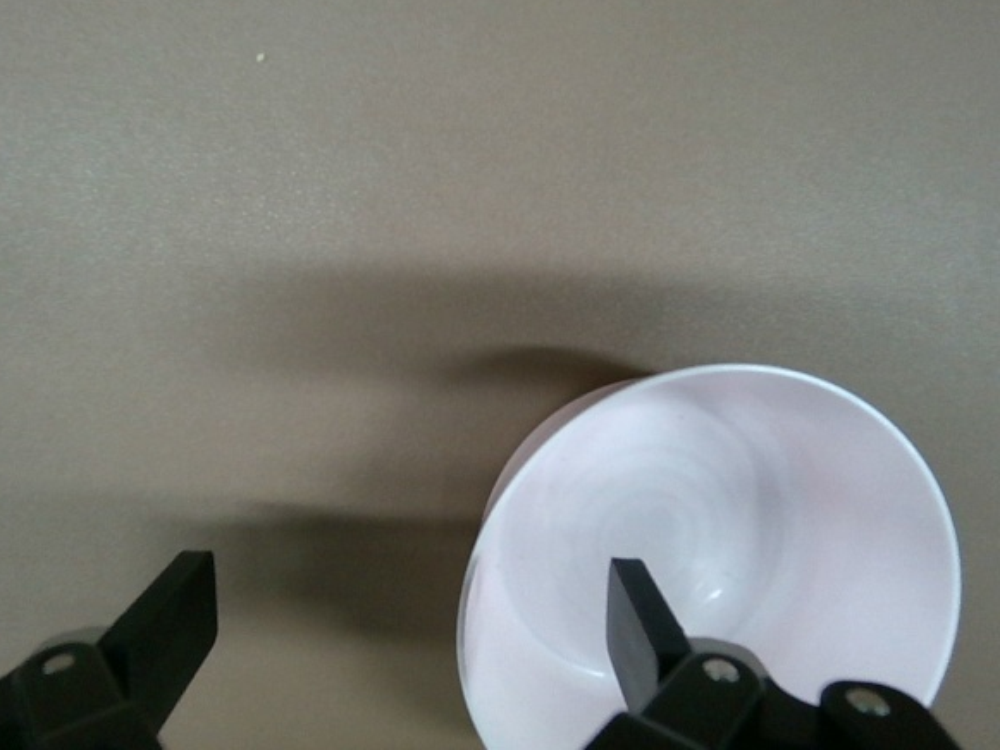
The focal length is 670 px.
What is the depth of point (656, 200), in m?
0.185
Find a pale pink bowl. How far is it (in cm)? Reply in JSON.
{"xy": [759, 508], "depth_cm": 19.7}
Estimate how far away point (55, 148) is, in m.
0.167
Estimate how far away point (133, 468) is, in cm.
17.8
